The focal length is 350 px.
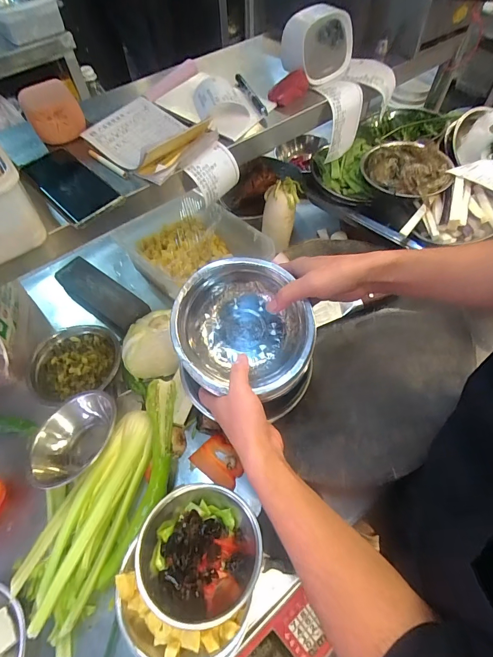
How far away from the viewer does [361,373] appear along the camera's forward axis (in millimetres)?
575

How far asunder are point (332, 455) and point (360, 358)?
17.4 cm

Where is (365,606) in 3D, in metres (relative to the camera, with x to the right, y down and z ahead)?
(0.089, 0.208, 0.261)

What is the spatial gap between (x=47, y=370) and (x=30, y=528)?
26.3 centimetres

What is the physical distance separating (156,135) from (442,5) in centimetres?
57.6

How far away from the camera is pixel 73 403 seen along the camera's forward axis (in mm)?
575

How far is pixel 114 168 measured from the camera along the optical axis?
504 millimetres

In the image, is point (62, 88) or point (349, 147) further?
point (349, 147)

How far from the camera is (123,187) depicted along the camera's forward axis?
1.600 ft

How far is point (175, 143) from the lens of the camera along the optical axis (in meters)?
0.50

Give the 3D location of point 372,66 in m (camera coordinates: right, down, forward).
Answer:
(0.244, -0.508, 0.677)

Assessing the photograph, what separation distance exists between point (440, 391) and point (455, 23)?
28.30 inches

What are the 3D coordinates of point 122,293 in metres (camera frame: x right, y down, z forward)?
(-0.255, -0.072, 0.716)

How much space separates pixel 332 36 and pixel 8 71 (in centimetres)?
158.7

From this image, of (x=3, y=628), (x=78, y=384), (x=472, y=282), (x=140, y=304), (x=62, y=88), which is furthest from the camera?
(x=140, y=304)

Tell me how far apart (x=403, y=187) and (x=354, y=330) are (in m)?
0.29

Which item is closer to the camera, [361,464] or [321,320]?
[361,464]

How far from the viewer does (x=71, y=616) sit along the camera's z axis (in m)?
0.45

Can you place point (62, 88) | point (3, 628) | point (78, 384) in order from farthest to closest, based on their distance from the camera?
point (78, 384)
point (62, 88)
point (3, 628)

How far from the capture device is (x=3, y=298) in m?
0.64

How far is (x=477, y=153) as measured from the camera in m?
0.76

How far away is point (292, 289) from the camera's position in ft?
1.35

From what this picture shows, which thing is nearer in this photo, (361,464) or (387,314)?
(361,464)
